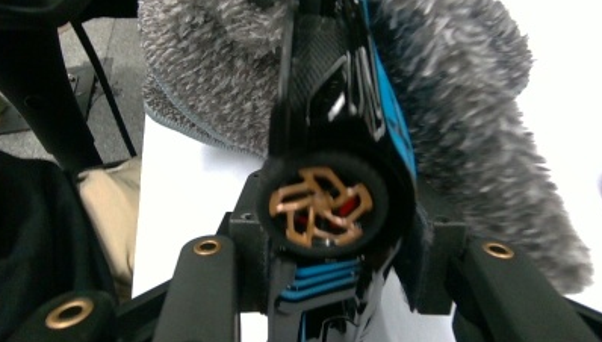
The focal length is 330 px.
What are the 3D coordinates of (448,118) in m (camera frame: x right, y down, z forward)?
(0.042, -0.015, 0.094)

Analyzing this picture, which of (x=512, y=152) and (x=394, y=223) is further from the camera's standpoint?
(x=512, y=152)

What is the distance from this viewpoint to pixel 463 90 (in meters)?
0.098

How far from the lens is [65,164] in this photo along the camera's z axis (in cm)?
47.8

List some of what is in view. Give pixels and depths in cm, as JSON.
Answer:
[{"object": "grey sock", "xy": [471, 100], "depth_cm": 9.9}]

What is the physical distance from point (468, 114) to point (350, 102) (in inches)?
2.14

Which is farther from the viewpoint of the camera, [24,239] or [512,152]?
[24,239]

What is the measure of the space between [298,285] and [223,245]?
0.065 feet

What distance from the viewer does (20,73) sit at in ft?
1.165

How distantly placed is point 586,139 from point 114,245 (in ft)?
1.234

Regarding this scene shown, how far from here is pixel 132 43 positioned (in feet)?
4.433

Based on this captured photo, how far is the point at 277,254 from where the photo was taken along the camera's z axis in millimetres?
73

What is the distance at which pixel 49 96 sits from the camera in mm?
389

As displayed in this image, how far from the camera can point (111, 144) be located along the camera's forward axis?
1.063 meters

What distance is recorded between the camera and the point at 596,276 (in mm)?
172

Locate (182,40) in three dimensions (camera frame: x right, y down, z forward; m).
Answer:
(-0.049, -0.054, 0.133)

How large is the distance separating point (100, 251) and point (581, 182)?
1.178ft

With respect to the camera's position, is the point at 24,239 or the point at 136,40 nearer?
the point at 24,239
